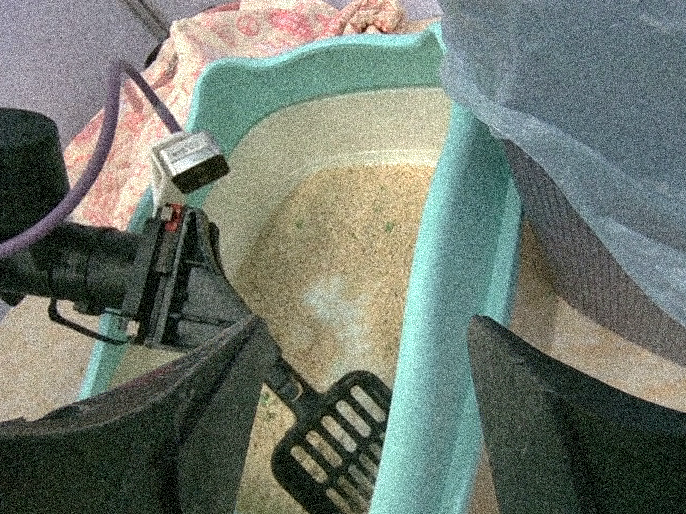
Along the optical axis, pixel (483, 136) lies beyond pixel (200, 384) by 7.7 inches.
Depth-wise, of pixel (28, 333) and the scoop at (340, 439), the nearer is the scoop at (340, 439).
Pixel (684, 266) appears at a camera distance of 6.1 inches.
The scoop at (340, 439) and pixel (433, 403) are 4.4 inches apart.
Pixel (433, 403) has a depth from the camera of 10.1 inches.
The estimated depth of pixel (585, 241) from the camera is 9.9 inches.
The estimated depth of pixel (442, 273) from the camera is 10.3 inches.
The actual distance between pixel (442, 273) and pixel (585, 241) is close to 3.3 inches.
